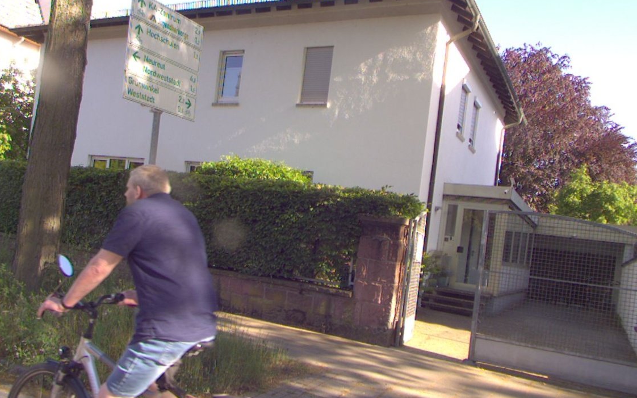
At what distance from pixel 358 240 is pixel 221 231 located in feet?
18.9

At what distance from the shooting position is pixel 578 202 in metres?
30.4

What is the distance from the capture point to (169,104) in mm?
5758

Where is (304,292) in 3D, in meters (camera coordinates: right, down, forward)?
(-0.22, 1.38, 8.45)

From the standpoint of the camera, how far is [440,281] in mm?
14146

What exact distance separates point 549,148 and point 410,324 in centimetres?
3839

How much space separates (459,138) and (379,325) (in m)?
9.26

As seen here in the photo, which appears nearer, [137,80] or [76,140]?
[137,80]

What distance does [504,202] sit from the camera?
1427 cm

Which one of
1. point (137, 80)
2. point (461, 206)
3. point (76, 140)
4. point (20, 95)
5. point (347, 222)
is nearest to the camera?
point (137, 80)

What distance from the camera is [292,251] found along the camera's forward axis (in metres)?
8.57

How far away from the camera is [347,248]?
31.7 ft

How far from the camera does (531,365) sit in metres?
7.16

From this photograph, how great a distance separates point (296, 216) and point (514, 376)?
3.71m

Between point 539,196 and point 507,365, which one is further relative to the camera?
point 539,196

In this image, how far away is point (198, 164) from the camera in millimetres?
16004

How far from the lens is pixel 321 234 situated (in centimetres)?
833

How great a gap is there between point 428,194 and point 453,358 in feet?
20.8

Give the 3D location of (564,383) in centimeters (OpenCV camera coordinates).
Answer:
(311, 225, 709)

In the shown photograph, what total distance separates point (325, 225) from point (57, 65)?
13.4 ft

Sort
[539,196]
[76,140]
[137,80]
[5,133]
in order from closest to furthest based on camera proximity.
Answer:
[137,80] < [76,140] < [5,133] < [539,196]

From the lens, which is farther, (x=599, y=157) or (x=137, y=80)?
(x=599, y=157)

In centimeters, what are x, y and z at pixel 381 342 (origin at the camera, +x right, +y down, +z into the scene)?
(88, 194, 782)
